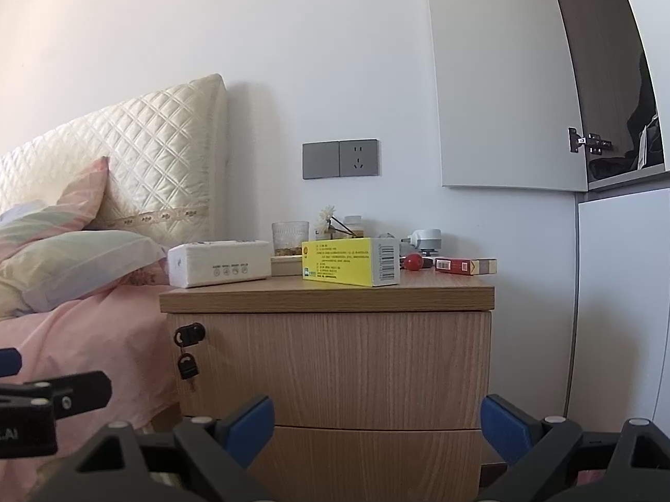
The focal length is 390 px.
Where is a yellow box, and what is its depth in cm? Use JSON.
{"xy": [351, 263], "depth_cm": 43.5}
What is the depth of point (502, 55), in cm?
73.4
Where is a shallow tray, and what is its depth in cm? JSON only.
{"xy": [286, 265], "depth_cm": 60.7}
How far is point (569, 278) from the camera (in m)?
0.843
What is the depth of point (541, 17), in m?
0.699
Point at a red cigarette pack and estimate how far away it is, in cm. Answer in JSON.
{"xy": [464, 266], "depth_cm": 53.4}
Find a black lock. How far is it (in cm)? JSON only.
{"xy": [189, 334], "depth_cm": 42.5}
